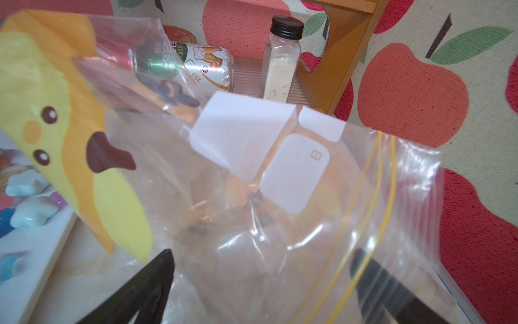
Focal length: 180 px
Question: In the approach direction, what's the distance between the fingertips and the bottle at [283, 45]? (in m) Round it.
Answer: 0.21 metres

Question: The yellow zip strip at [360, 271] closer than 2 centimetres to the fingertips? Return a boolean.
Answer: false

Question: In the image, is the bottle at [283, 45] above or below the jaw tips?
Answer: above

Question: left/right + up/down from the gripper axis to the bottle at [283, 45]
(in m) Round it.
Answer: right 0.03 metres; up 0.10 metres

